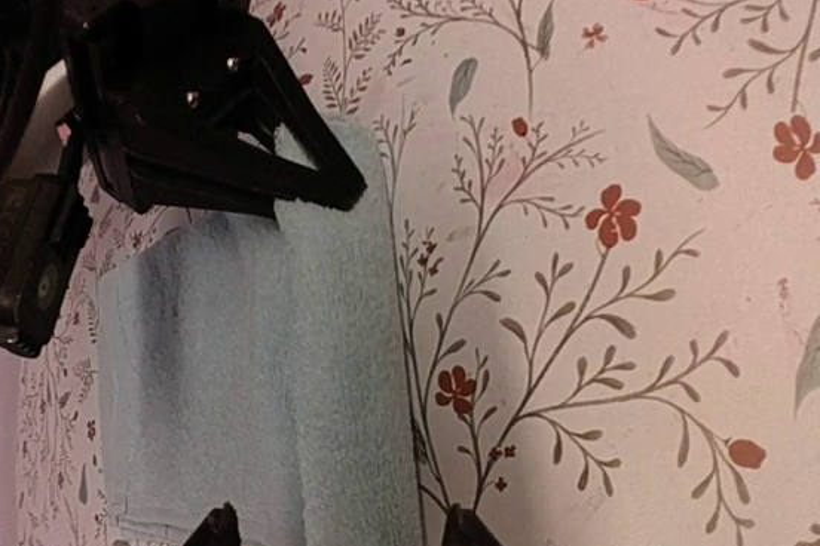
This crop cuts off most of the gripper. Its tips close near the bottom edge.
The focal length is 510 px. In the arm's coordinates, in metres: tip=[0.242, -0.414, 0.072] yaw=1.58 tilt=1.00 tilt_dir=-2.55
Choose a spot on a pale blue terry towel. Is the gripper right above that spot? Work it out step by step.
Pale blue terry towel: pixel (253, 380)
Spot straight below the gripper: (482, 498)
Gap right in the picture ≈ -0.096 m
Gap up in the picture ≈ 0.045 m
Picture right, in the arm's axes = (cos(yaw), sin(yaw)) = (cos(1.58), sin(1.58)) = (-0.009, 1.000)
Picture up, in the arm's axes = (-sin(yaw), cos(yaw)) = (-1.000, -0.009)
Move = gap right × picture right + gap up × picture up = -0.096 × (-0.009, 1.000) + 0.045 × (-1.000, -0.009) = (-0.044, -0.096) m
New position = tip + move = (0.242, -0.414) + (-0.044, -0.096) = (0.198, -0.510) m
Length of the move = √((-0.044)² + (-0.096)²) = 0.106 m
Lined up (within 0.02 m)? 0.106 ≥ 0.02, so no
